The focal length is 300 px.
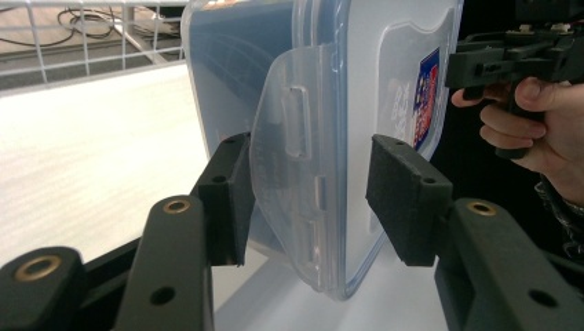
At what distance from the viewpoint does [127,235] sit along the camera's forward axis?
13.00 inches

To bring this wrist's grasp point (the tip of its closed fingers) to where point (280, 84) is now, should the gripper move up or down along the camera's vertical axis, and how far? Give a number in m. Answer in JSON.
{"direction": "up", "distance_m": 0.032}

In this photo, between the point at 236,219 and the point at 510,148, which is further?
the point at 510,148

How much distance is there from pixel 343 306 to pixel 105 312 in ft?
1.208

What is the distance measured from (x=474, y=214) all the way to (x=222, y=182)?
64mm

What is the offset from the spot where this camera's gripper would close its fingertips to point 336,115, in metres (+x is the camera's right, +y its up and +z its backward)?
(0.006, 0.020, 0.004)

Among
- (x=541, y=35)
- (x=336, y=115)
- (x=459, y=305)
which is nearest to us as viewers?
(x=459, y=305)

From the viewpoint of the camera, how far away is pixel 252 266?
35.8 centimetres

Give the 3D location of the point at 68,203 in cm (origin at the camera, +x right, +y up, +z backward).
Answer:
(-25.4, -4.3, -33.6)

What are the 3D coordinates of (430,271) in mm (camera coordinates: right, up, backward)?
(223, -170, -480)

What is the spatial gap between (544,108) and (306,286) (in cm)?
30.6

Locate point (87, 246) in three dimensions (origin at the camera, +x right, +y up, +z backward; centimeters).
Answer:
(-21.3, -8.4, -30.9)

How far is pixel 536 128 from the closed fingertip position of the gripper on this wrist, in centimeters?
23.4

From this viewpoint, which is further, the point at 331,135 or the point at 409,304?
the point at 409,304

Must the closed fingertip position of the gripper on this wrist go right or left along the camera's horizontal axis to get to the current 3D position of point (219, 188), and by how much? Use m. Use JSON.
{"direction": "left", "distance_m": 0.029}

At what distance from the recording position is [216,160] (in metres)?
0.095

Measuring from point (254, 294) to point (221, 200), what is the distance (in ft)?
1.001

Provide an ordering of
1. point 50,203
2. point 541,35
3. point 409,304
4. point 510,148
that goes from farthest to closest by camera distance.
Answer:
1. point 409,304
2. point 50,203
3. point 510,148
4. point 541,35

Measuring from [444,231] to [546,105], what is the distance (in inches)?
8.21

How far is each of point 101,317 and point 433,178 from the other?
8.7 centimetres

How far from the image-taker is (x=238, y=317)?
12.91 inches

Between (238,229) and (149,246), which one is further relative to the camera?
(238,229)

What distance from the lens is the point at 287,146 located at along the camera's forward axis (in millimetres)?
120

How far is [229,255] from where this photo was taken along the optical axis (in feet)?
0.285

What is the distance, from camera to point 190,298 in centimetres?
5.0

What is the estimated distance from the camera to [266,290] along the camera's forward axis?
0.359m

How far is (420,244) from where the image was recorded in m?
0.086
